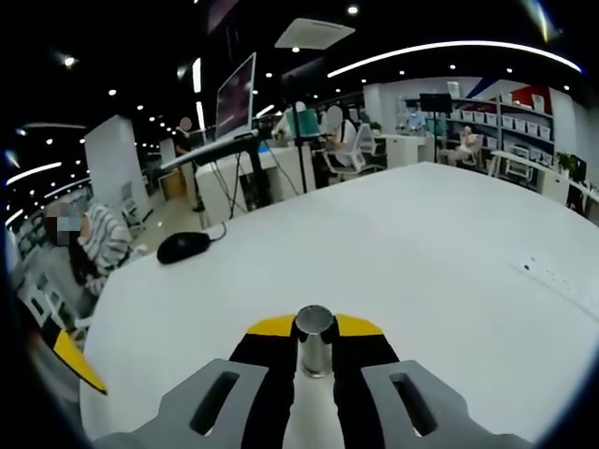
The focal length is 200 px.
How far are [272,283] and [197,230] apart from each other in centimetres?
258.1

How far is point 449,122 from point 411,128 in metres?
1.17

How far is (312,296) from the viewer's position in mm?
192

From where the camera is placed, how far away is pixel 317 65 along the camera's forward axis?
1.31m

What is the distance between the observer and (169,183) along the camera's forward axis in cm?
388.8

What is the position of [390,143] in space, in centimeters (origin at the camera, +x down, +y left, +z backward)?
(-143.3, -137.5, -294.3)

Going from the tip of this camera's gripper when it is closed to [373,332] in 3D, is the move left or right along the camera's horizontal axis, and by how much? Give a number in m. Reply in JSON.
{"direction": "right", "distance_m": 0.027}

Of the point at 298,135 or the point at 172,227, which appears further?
the point at 172,227

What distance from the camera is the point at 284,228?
13.27 inches

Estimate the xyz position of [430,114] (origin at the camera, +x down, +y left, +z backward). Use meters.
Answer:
(-2.527, -2.698, -3.262)

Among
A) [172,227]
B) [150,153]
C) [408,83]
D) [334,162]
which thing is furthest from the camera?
[408,83]

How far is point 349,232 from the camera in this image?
29.8 centimetres

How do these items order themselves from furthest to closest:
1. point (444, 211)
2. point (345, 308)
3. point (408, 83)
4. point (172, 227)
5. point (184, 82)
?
point (408, 83)
point (184, 82)
point (172, 227)
point (444, 211)
point (345, 308)

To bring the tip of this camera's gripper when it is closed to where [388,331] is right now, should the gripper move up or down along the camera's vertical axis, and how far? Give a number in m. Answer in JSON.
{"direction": "down", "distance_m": 0.024}

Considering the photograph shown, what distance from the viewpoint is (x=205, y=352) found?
0.447 ft

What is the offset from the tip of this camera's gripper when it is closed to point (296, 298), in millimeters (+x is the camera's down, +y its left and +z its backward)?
(9, 17, -66)

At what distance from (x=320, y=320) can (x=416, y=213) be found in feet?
1.00

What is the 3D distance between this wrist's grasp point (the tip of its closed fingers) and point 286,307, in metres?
0.07

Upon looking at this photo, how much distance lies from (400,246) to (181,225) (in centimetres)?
315.2

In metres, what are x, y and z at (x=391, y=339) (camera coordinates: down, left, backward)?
(0.090, -0.067, -0.133)

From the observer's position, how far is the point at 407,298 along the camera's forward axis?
0.17 metres

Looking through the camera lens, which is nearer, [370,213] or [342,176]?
[370,213]

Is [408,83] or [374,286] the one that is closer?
[374,286]

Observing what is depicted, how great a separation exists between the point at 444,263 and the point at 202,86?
205.43 inches

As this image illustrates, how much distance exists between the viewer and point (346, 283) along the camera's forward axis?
201 mm

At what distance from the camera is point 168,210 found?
3.60m

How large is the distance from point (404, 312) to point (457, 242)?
155mm
